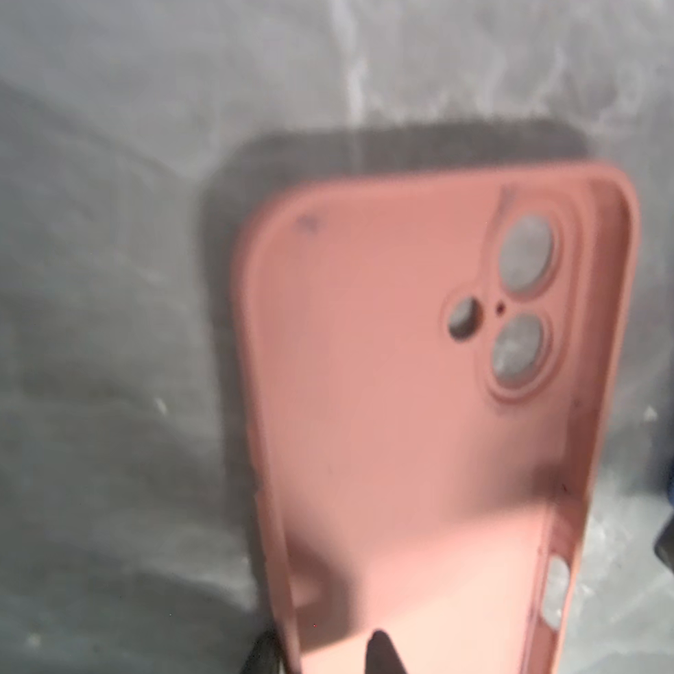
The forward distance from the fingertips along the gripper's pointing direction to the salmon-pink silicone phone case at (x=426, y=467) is 1.8 centimeters.
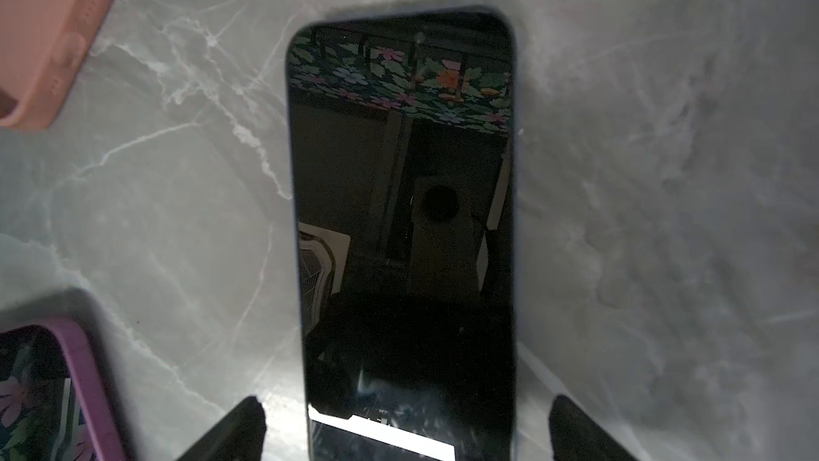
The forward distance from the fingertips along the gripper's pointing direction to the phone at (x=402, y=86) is 5.7 centimeters.
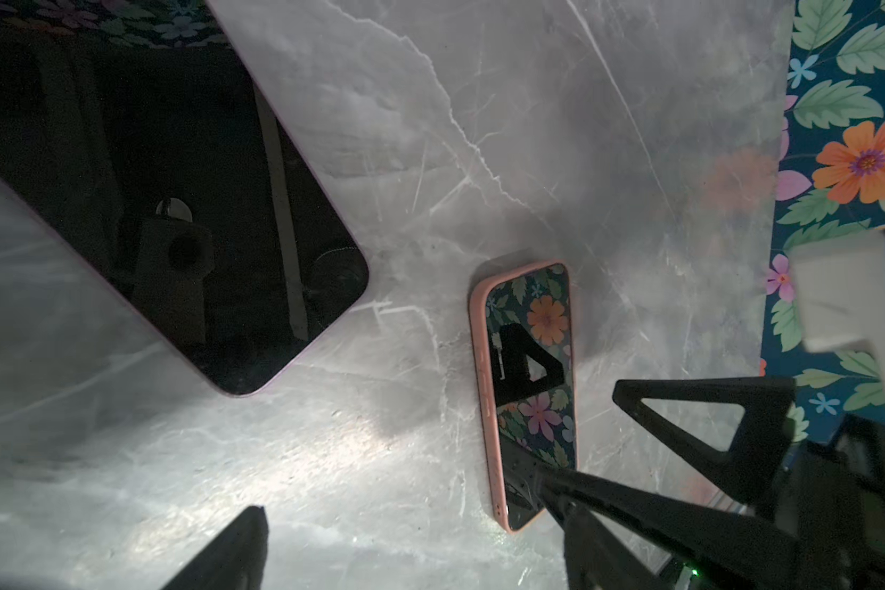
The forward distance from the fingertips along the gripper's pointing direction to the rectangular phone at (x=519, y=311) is 12.2 centimeters.
